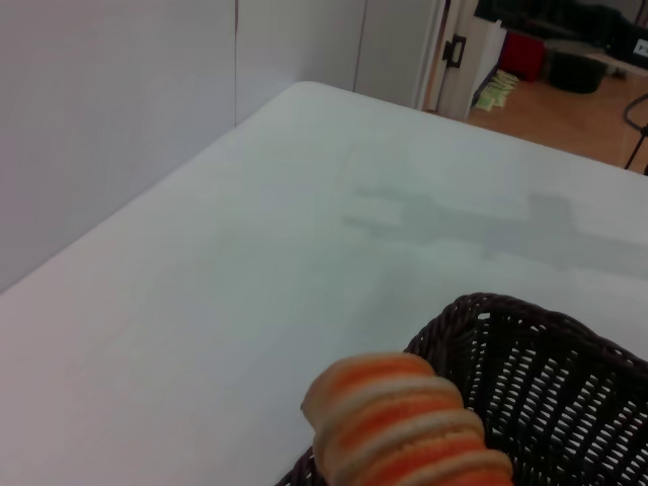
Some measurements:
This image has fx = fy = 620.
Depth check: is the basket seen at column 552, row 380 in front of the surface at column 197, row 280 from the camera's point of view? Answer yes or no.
Yes.

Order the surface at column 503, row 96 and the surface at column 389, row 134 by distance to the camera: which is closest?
The surface at column 389, row 134.

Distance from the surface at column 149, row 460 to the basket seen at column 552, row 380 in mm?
290 mm.

